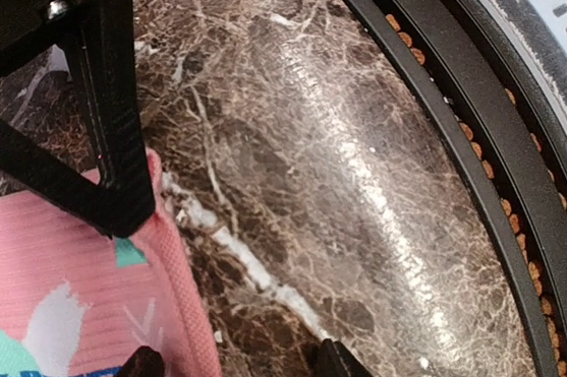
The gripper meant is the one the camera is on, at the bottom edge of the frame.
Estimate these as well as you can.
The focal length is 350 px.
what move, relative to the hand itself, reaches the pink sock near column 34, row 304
left: 7.5 centimetres, up: 0.1 centimetres and forward: 1.6 centimetres
